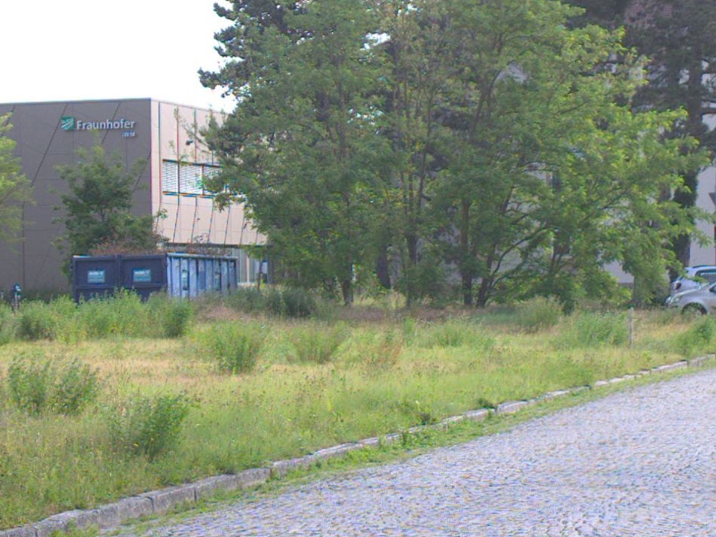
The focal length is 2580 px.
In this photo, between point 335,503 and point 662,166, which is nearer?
point 335,503

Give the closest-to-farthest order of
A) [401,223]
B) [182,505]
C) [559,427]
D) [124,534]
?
[124,534] → [182,505] → [559,427] → [401,223]

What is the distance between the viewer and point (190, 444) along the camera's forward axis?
19363 millimetres

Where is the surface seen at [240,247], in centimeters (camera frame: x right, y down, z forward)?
(-302, -52, 6604)

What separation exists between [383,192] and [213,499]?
55.2 m

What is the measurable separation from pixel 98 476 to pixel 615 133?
50.6 metres

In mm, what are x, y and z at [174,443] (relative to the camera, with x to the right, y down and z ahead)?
(-1385, 1309, 19342)

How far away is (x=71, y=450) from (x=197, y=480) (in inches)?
37.3

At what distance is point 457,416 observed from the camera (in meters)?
26.0

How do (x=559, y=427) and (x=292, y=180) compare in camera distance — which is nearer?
(x=559, y=427)

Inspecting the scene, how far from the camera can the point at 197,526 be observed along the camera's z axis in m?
16.5

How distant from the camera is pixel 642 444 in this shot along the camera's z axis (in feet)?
74.9

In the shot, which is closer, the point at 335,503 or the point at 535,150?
the point at 335,503

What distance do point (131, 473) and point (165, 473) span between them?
27 centimetres

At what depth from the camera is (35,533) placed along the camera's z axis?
15607mm

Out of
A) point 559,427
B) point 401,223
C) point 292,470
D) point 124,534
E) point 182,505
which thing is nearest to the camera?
point 124,534

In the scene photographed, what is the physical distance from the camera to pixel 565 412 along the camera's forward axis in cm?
2946

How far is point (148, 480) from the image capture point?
17717 mm

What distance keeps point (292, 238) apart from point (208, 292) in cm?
672

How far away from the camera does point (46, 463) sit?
1781 centimetres

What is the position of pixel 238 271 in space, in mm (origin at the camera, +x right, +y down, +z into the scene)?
(-3077, 93, 66617)

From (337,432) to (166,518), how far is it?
238 inches

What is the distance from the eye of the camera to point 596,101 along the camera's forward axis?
6770 cm
